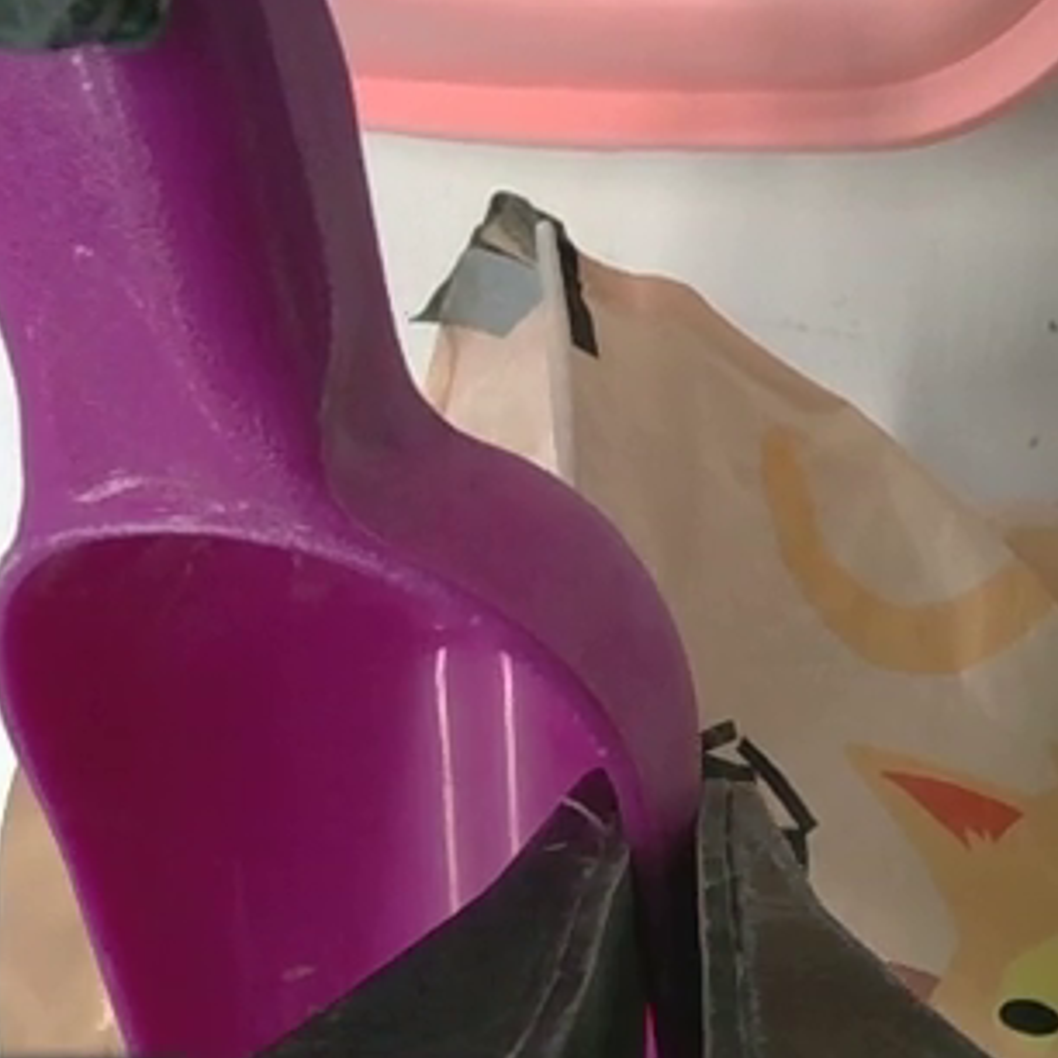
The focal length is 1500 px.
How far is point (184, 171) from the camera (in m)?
0.097
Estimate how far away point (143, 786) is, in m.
0.144
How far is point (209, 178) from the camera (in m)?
0.098
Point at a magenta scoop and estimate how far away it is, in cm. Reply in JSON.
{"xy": [330, 630], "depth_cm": 14.9}
